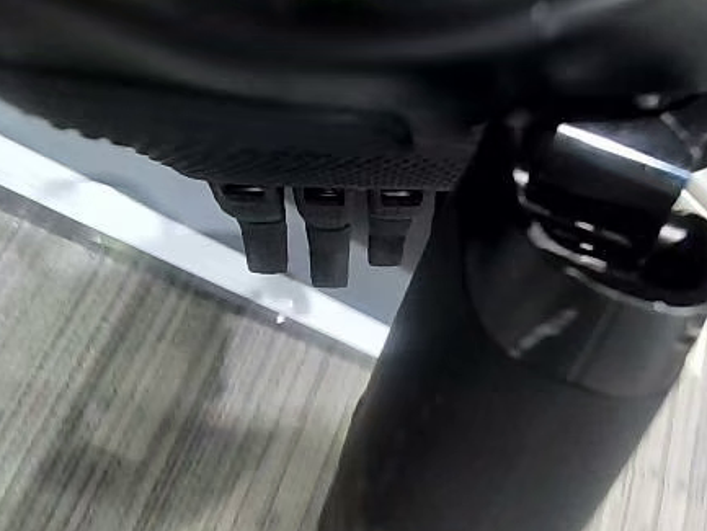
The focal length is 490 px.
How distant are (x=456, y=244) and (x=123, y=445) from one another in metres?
0.541

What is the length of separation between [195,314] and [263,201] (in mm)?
445

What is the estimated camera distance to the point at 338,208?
0.143m

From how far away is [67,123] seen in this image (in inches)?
2.57

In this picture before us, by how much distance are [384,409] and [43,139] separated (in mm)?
381

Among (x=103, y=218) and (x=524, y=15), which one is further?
(x=103, y=218)

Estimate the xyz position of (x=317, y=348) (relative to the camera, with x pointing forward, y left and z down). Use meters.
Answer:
(0.602, 0.043, 0.102)

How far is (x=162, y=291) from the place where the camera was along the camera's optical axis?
536 mm

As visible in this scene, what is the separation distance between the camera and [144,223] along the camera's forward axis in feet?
1.282

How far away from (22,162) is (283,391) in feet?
1.118

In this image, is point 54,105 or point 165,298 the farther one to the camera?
point 165,298

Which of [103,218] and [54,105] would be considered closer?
[54,105]

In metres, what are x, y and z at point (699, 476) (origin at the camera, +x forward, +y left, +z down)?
(0.918, -0.673, 0.410)

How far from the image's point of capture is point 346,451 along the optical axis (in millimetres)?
83

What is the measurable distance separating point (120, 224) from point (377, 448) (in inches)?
14.31

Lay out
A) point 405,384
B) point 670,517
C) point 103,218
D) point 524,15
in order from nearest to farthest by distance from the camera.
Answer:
1. point 524,15
2. point 405,384
3. point 103,218
4. point 670,517

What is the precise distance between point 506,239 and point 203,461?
1.825 feet

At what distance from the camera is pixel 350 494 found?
8.1 centimetres

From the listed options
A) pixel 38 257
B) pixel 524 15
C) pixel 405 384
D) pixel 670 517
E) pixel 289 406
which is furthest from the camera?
pixel 670 517

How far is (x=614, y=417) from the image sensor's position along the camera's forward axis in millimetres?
57

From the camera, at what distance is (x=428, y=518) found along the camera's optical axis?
69mm

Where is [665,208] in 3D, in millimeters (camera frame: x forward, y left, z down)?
(52, -34, -6)

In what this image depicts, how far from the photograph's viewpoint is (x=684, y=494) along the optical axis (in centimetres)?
89.4
